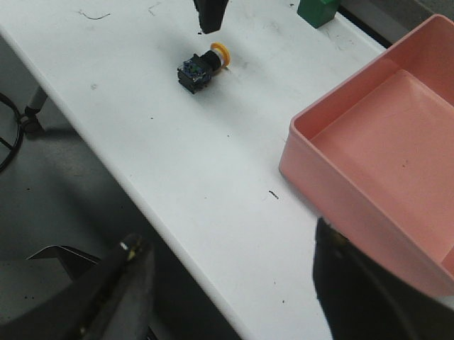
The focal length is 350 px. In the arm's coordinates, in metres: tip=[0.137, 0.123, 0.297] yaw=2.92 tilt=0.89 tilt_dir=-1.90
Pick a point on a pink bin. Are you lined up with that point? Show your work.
Pink bin: at (367, 155)
Going straight down, the gripper lands at: (197, 331)
Gap right in the picture ≈ 0.224 m
Gap up in the picture ≈ 0.216 m
Picture right, in the arm's axes = (cos(yaw), sin(yaw)) = (cos(2.92), sin(2.92)) = (-0.976, 0.220)
Picture up, in the arm's axes = (-sin(yaw), cos(yaw)) = (-0.220, -0.976)
Move = gap right × picture right + gap up × picture up = 0.224 × (-0.976, 0.220) + 0.216 × (-0.220, -0.976) = (-0.266, -0.162) m
New position = tip + move = (0.137, 0.123) + (-0.266, -0.162) = (-0.129, -0.039) m
Distance to move = √((-0.266)² + (-0.162)²) = 0.311 m
Lined up (within 0.02 m)? 0.311 ≥ 0.02, so no
